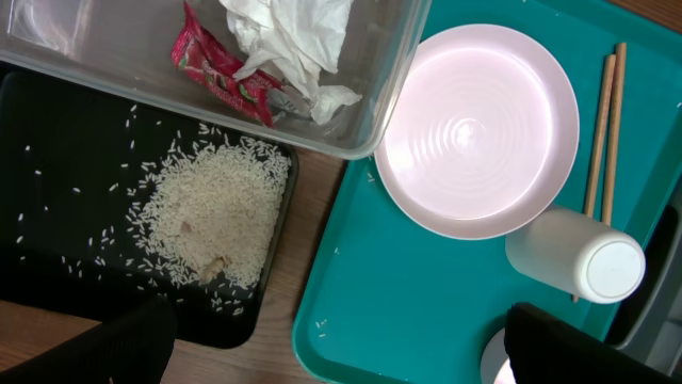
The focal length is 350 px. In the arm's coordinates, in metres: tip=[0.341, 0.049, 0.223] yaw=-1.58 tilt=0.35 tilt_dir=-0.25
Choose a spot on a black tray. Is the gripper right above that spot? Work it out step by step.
Black tray: pixel (65, 118)
Going straight down, the gripper lands at: (320, 201)
Error right in the image ~ -0.218 m
Error up in the image ~ 0.071 m
Image right, in the arm's axes = (cos(yaw), sin(yaw)) = (cos(-1.58), sin(-1.58)) = (-0.009, -1.000)
Image up, in the arm's axes = (-sin(yaw), cos(yaw)) = (1.000, -0.009)
Move = error right * image right + error up * image up = -0.218 * (-0.009, -1.000) + 0.071 * (1.000, -0.009) = (0.073, 0.217) m
Target = tip + move = (0.341, 0.049) + (0.073, 0.217) = (0.414, 0.266) m
Length of the move = sqrt(0.073**2 + 0.217**2) = 0.229 m
Lined up (within 0.02 m)? 0.229 >= 0.02, so no
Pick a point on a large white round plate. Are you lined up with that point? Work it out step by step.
Large white round plate: pixel (476, 149)
Going straight down, the gripper lands at: (320, 201)
Error right in the image ~ 0.146 m
Error up in the image ~ 0.049 m
Image right, in the arm's axes = (cos(yaw), sin(yaw)) = (cos(-1.58), sin(-1.58)) = (-0.009, -1.000)
Image up, in the arm's axes = (-sin(yaw), cos(yaw)) = (1.000, -0.009)
Move = error right * image right + error up * image up = 0.146 * (-0.009, -1.000) + 0.049 * (1.000, -0.009) = (0.048, -0.146) m
Target = tip + move = (0.341, 0.049) + (0.048, -0.146) = (0.389, -0.097) m
Length of the move = sqrt(0.048**2 + (-0.146)**2) = 0.154 m
Lined up (within 0.02 m)? 0.154 >= 0.02, so no
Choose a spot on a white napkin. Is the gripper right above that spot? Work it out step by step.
White napkin: pixel (290, 31)
Going straight down, the gripper lands at: (320, 201)
Error right in the image ~ -0.023 m
Error up in the image ~ 0.131 m
Image right, in the arm's axes = (cos(yaw), sin(yaw)) = (cos(-1.58), sin(-1.58)) = (-0.009, -1.000)
Image up, in the arm's axes = (-sin(yaw), cos(yaw)) = (1.000, -0.009)
Move = error right * image right + error up * image up = -0.023 * (-0.009, -1.000) + 0.131 * (1.000, -0.009) = (0.131, 0.022) m
Target = tip + move = (0.341, 0.049) + (0.131, 0.022) = (0.472, 0.071) m
Length of the move = sqrt(0.131**2 + 0.022**2) = 0.133 m
Lined up (within 0.02 m)? 0.133 >= 0.02, so no
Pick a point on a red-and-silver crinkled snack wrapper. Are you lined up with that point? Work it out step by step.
Red-and-silver crinkled snack wrapper: pixel (203, 58)
Going straight down, the gripper lands at: (320, 201)
Error right in the image ~ -0.086 m
Error up in the image ~ 0.111 m
Image right, in the arm's axes = (cos(yaw), sin(yaw)) = (cos(-1.58), sin(-1.58)) = (-0.009, -1.000)
Image up, in the arm's axes = (-sin(yaw), cos(yaw)) = (1.000, -0.009)
Move = error right * image right + error up * image up = -0.086 * (-0.009, -1.000) + 0.111 * (1.000, -0.009) = (0.112, 0.085) m
Target = tip + move = (0.341, 0.049) + (0.112, 0.085) = (0.453, 0.134) m
Length of the move = sqrt(0.112**2 + 0.085**2) = 0.141 m
Lined up (within 0.02 m)? 0.141 >= 0.02, so no
